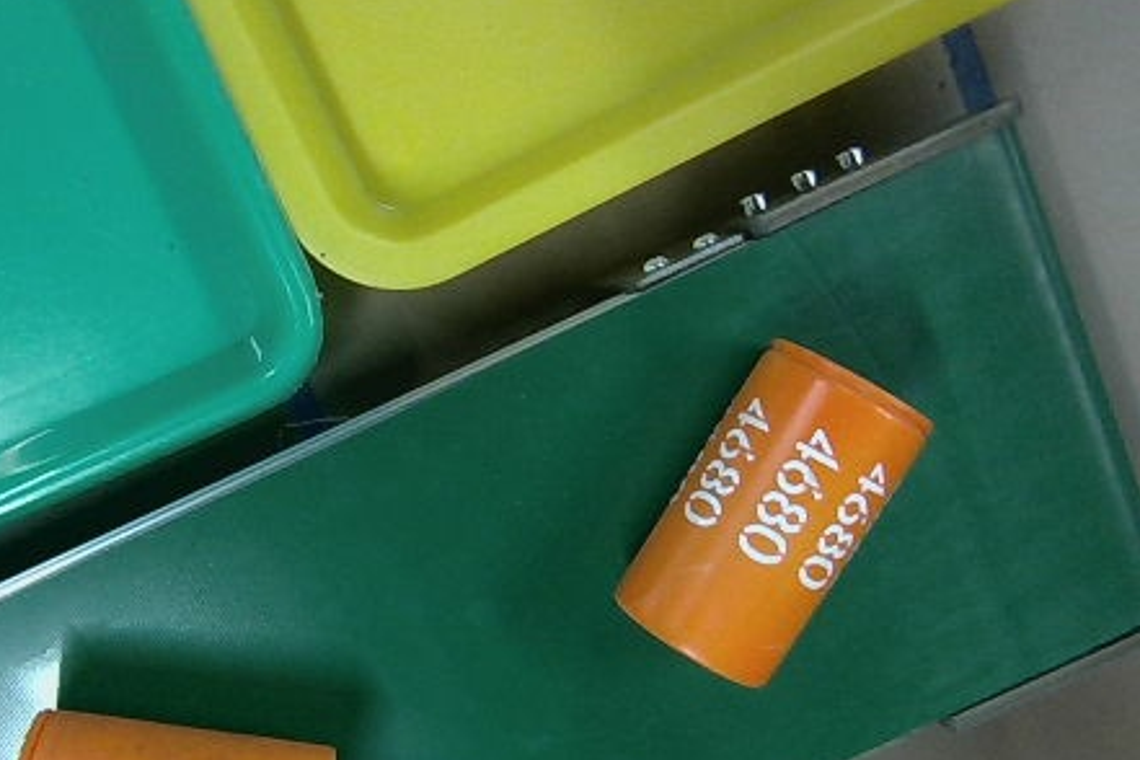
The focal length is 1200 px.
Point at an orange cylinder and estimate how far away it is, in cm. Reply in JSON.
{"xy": [810, 451], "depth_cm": 30.3}
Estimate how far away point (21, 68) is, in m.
0.358
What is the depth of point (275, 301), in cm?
35.5
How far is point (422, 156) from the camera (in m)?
0.373
